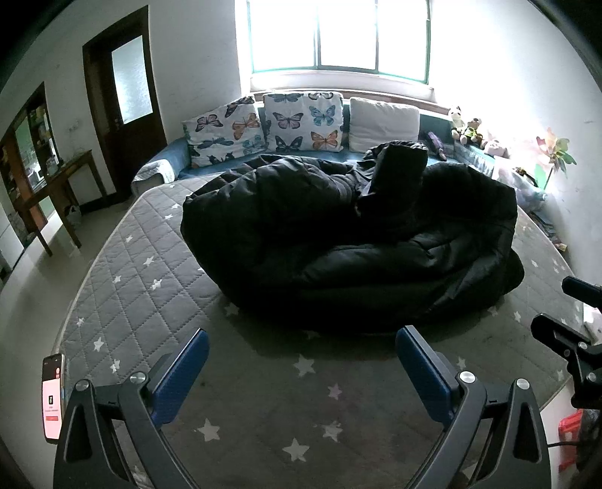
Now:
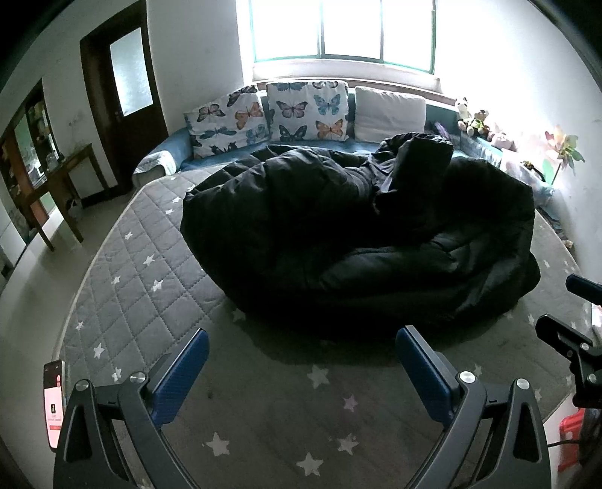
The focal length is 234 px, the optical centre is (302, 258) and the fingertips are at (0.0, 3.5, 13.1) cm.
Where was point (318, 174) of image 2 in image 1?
[302, 180]
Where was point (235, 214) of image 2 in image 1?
[229, 216]
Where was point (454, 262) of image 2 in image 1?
[432, 259]
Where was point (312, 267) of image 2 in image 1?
[296, 263]
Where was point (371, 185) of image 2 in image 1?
[353, 190]
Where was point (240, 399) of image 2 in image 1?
[230, 389]
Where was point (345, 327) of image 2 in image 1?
[328, 319]
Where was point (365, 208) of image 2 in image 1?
[348, 211]
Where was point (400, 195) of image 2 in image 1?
[378, 197]
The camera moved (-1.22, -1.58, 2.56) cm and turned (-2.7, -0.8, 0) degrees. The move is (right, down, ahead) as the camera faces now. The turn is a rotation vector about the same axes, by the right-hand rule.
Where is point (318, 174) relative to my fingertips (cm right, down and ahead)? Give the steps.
Match in image 1: (302, 180)
Lens distortion: small
Without the rotation = (302, 180) rotated by (2.7, 0.8, 0) degrees = (305, 168)
Parallax in x = 305 - 318 = -13 px
Pixels from centre = 305 - 302 = 3 px
Depth = (focal length · move right - pixels from centre · move ahead) / parallax = (234 · (-1.22) - 3 · 2.56) / (-13) = (-285.48 - 7.68) / (-13) = -293.16 / (-13) = 22.6 cm
Right of the camera ≈ 1.6 cm
Down from the camera ≈ -8.5 cm
Offset = (right, down, depth) - fingertips = (1.6, -8.5, 22.6) - (0.0, 3.5, 13.1) = (1.6, -12.0, 9.5) cm
Would the fingertips close on that exact spot? no
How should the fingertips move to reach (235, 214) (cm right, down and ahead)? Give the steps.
Match in image 1: (229, 216)
Lens distortion: small
Without the rotation = (229, 216) rotated by (2.7, 0.8, 0) degrees = (232, 205)
Parallax in y = 205 - 214 = -9 px, too small to triangulate
Depth ≈ 21.9 cm
Right of the camera ≈ -6.6 cm
Down from the camera ≈ -4.3 cm
Offset = (right, down, depth) - fingertips = (-6.6, -4.3, 21.9) - (0.0, 3.5, 13.1) = (-6.6, -7.8, 8.8) cm
Would the fingertips close on that exact spot? no
